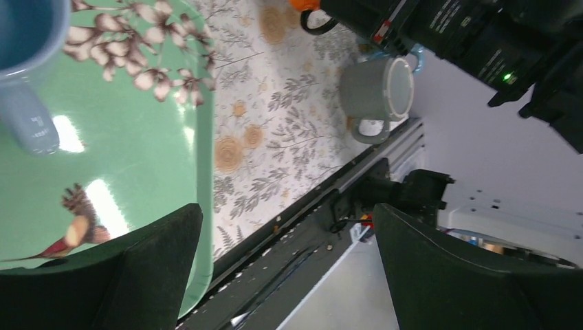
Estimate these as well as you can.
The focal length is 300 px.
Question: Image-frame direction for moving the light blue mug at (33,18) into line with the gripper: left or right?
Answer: right

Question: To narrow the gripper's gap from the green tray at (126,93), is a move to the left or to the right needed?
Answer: left

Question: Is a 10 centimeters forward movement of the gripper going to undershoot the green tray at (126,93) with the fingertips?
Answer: Yes

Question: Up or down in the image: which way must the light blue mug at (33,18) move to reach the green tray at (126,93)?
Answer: down

